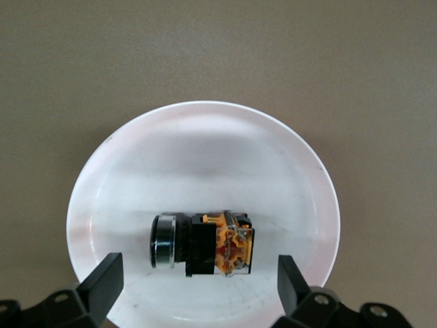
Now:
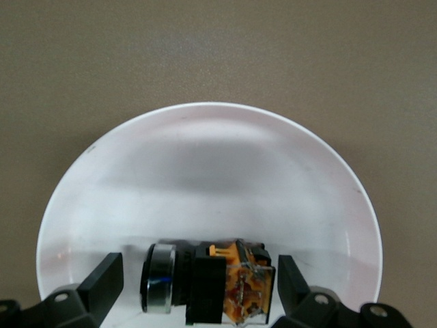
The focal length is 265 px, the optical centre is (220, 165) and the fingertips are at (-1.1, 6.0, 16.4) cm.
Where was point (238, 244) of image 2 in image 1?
[226, 214]
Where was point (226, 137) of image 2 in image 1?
[216, 128]
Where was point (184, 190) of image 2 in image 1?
[183, 172]
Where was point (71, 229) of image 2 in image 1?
[91, 207]
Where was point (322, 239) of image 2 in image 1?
[295, 208]
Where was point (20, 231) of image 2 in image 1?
[49, 210]
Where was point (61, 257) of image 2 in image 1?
[84, 230]
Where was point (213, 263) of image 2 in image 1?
[206, 227]
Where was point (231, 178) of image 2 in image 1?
[221, 162]
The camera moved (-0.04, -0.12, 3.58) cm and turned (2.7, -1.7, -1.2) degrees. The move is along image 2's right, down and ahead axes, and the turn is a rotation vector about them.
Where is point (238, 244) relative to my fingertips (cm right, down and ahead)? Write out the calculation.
Match in image 1: (226, 214)
Lens distortion: small
With the camera's turn undone = (226, 214) rotated by (-2.7, 1.7, 1.2) degrees = (233, 227)
Parallax in y = 227 − 244 = -17 px
Pixels from centre = 227 − 165 = 62 px
Depth = (focal length × move down − pixels from centre × move ahead) / parallax = (265 × (-0.12) − 62 × 3.58) / (-17) = (-31.8 − 221.96) / (-17) = -253.76 / (-17) = 14.9 cm
Right of the camera = (x − centre x) × depth / focal length = (238 − 220) × 14.9 / 265 = 1.0 cm
Down from the camera = (y − centre y) × depth / focal length = (244 − 165) × 14.9 / 265 = 4.4 cm
From the fingertips = (right, down, depth) − fingertips = (1.0, 4.4, 14.9) − (-1.1, 6.0, 16.4) = (2.1, -1.6, -1.5) cm
Between the fingers? maybe
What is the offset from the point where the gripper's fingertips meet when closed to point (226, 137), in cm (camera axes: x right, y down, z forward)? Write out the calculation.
Match in image 1: (216, 128)
Lens distortion: small
With the camera's turn undone = (216, 128) rotated by (-2.7, 1.7, 1.2) degrees = (225, 141)
Parallax in y = 141 − 137 = 4 px, too small to triangulate
Estimated depth ≈ 14.4 cm
Right of the camera = (x − centre x) × depth / focal length = (226 − 220) × 14.4 / 265 = 0.3 cm
Down from the camera = (y − centre y) × depth / focal length = (137 − 165) × 14.4 / 265 = -1.5 cm
From the fingertips = (right, down, depth) − fingertips = (0.3, -1.5, 14.4) − (-1.1, 6.0, 16.4) = (1.4, -7.5, -2.0) cm
Between the fingers? no
